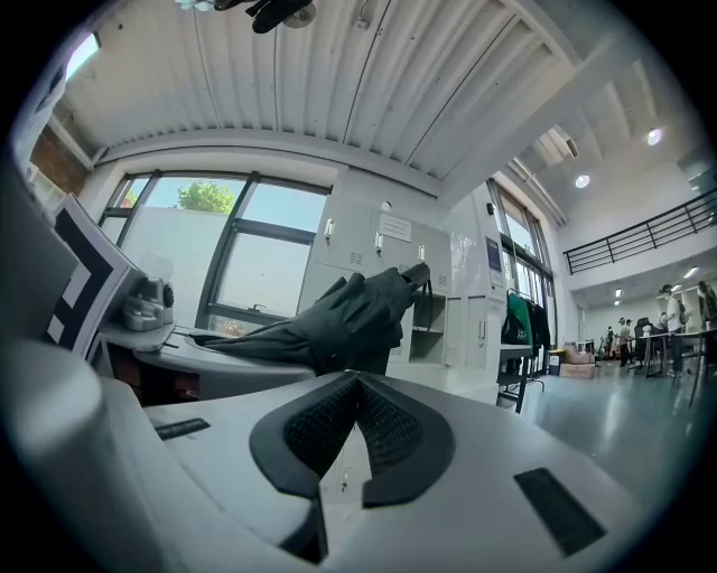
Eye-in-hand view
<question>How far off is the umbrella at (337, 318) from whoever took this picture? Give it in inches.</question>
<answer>about 5.6 inches</answer>
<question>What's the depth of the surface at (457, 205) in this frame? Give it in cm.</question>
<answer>about 186.7 centimeters</answer>
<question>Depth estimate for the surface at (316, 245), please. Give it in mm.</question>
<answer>about 837 millimeters</answer>
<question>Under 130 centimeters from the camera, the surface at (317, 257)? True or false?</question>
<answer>true</answer>
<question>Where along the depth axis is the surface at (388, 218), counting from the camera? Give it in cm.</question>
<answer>about 98.5 centimeters</answer>
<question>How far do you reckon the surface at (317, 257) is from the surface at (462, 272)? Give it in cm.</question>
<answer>about 106.9 centimeters</answer>
